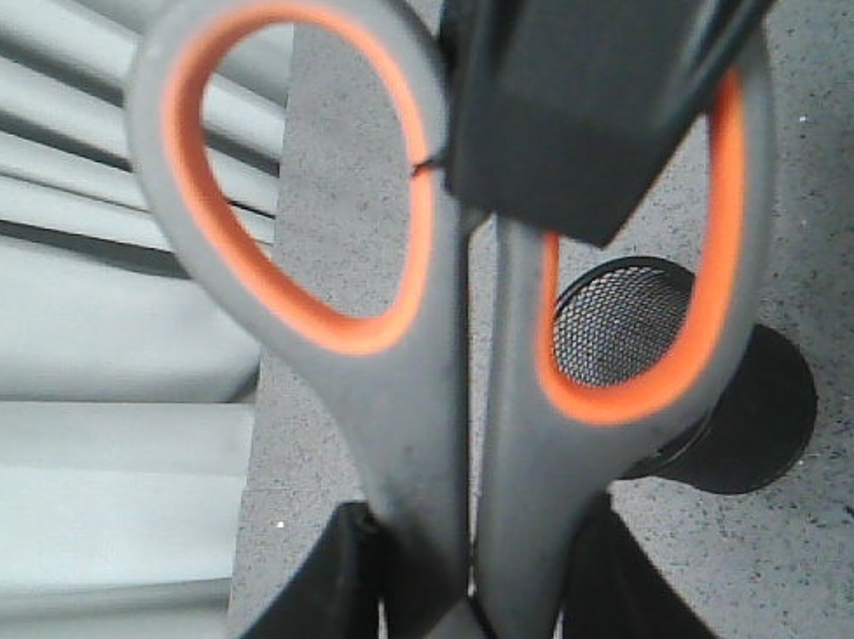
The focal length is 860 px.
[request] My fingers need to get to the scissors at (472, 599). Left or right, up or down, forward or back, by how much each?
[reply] Left by 1 mm, then down by 0 mm, then back by 6 mm
